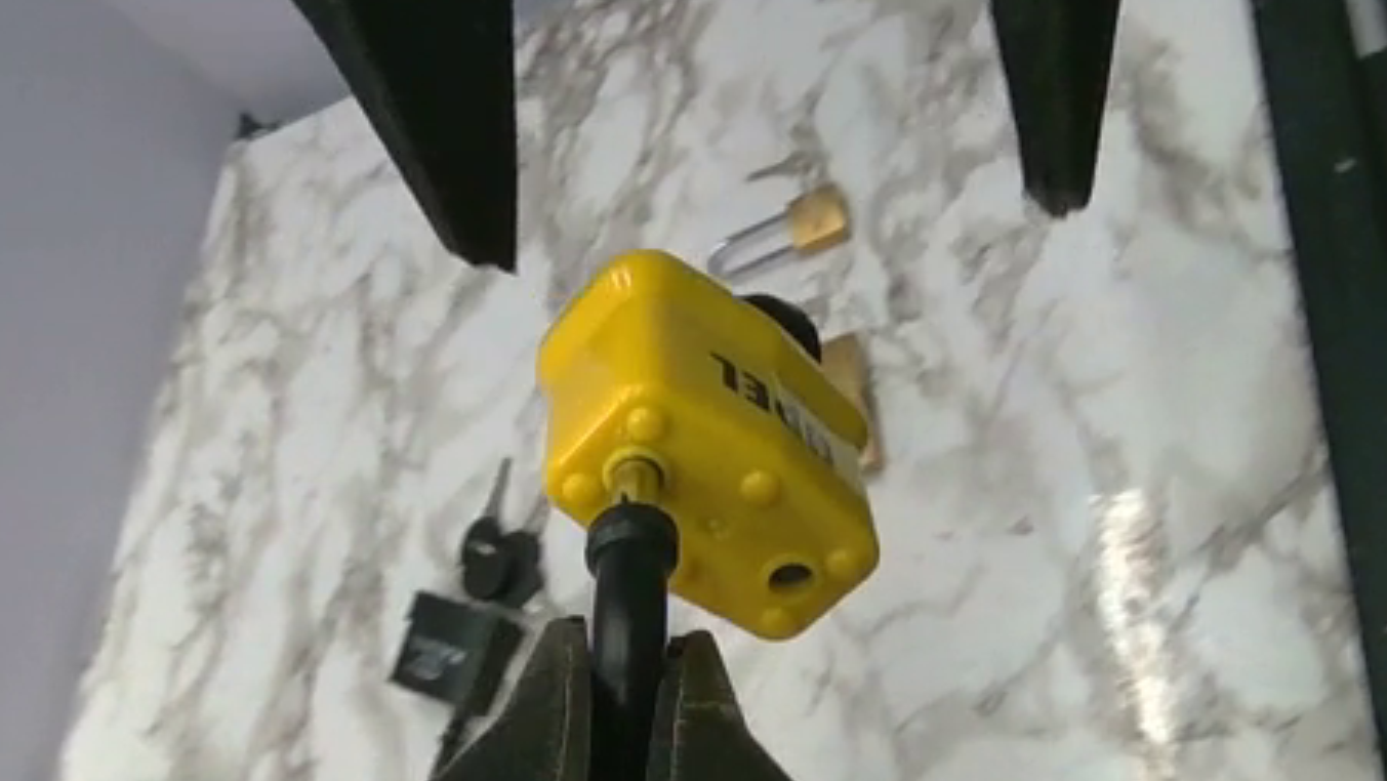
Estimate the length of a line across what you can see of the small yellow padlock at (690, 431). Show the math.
True span: about 5.5 cm
Edge pixels: (551, 329), (876, 567)
Apparent span = sqrt((876 - 551)^2 + (567 - 329)^2) = 403 px
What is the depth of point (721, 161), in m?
0.634
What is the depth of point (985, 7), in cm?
57.9
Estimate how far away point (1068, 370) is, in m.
0.482
